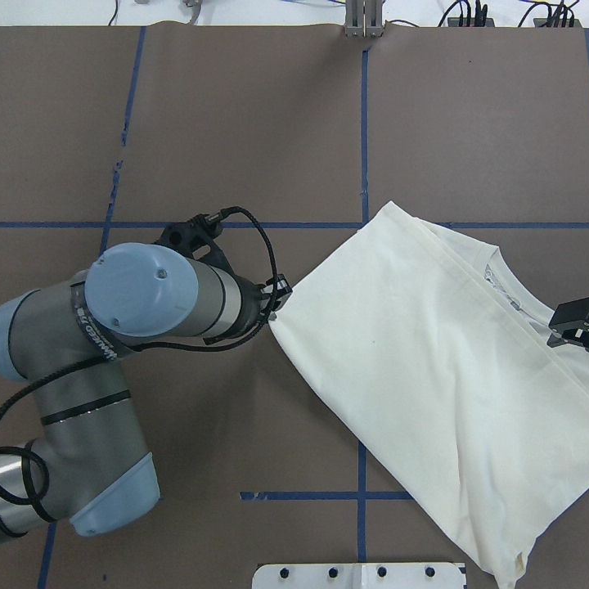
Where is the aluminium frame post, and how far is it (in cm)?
(362, 18), 99.5 cm
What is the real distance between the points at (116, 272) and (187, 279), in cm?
5.5
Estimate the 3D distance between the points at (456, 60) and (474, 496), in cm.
73.6
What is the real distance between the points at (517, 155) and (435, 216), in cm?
18.1
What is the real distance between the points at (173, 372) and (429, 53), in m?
0.695
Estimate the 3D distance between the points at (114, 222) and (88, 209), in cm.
4.8
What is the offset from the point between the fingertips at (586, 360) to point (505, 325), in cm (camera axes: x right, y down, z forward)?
-4.7, -2.9, 19.5
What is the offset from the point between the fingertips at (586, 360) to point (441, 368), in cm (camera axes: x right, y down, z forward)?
-14.2, 3.2, 17.5
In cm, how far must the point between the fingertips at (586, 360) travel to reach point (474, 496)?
23.2
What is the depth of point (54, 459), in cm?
48.0
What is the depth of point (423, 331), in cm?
83.0
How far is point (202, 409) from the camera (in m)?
0.795
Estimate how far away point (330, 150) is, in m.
0.943
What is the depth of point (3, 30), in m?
1.028
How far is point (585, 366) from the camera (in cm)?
81.7
